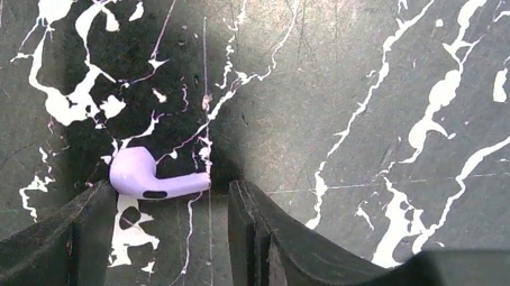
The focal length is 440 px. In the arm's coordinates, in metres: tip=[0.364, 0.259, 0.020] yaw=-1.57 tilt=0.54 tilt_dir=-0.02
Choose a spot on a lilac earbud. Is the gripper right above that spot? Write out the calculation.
Lilac earbud: pixel (133, 168)
Spot straight below the gripper: (171, 188)
Offset right in the image ≈ -0.012 m
Offset up in the image ≈ 0.009 m
Image right, in the arm's axes = (cos(yaw), sin(yaw)) = (cos(-1.57), sin(-1.57)) = (0.001, -1.000)
Image up, in the arm's axes = (-sin(yaw), cos(yaw)) = (1.000, 0.001)
Move = offset right × image right + offset up × image up = -0.012 × (0.001, -1.000) + 0.009 × (1.000, 0.001) = (0.009, 0.012) m
Goal = tip + move = (0.364, 0.259) + (0.009, 0.012) = (0.373, 0.271) m
Length of the move = √(0.009² + 0.012²) = 0.015 m
Lined up (within 0.02 m)? 0.015 < 0.02, so yes
